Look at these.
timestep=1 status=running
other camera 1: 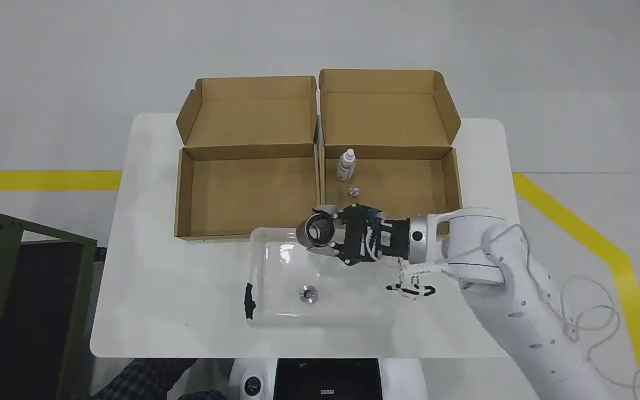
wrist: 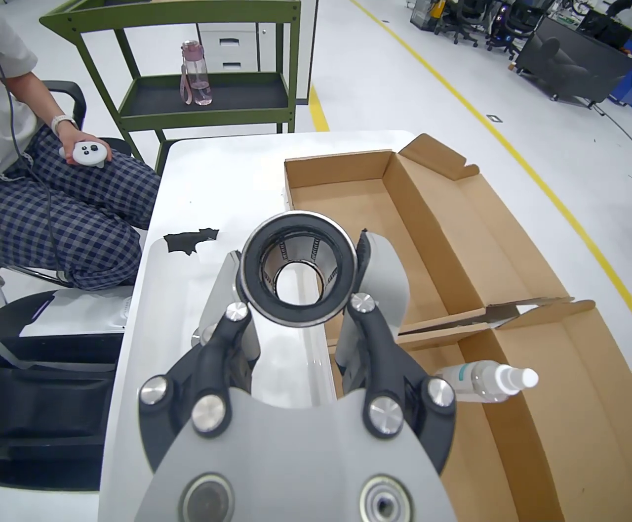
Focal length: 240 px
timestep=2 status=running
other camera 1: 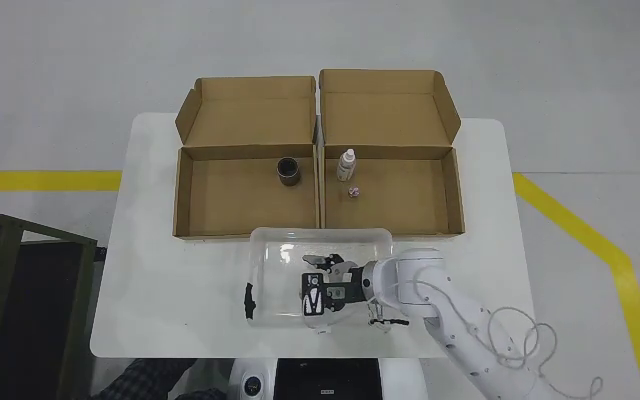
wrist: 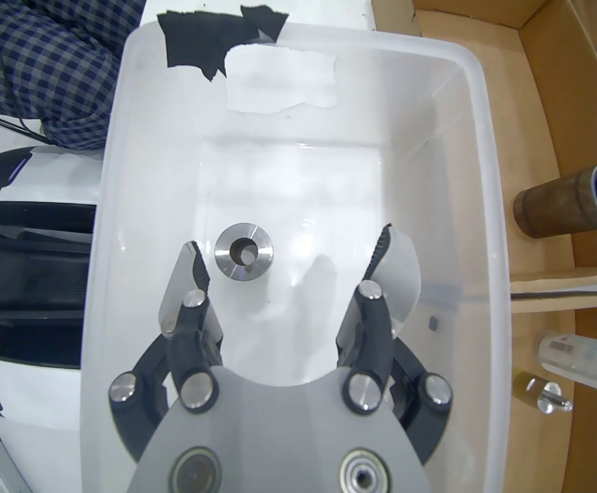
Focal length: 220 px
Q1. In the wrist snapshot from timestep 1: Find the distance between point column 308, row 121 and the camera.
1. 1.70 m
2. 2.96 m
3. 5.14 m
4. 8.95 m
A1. 1

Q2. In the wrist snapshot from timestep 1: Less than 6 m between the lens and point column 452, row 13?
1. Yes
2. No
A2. 1

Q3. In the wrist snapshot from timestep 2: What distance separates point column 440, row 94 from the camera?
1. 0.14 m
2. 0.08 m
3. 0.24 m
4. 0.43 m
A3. 1

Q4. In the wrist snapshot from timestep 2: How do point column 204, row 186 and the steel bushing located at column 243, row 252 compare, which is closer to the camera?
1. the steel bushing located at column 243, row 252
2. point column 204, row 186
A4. 1

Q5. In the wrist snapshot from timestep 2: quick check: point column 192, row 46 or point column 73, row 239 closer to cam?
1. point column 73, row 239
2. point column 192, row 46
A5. 2

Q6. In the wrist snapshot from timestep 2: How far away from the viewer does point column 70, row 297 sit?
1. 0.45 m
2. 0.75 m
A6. 1

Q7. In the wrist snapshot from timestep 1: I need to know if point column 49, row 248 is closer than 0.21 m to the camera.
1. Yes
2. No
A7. 2

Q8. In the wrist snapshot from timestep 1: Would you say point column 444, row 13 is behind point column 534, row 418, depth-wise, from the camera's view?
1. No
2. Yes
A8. 2

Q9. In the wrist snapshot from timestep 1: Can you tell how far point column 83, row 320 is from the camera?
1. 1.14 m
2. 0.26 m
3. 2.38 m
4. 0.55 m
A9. 4

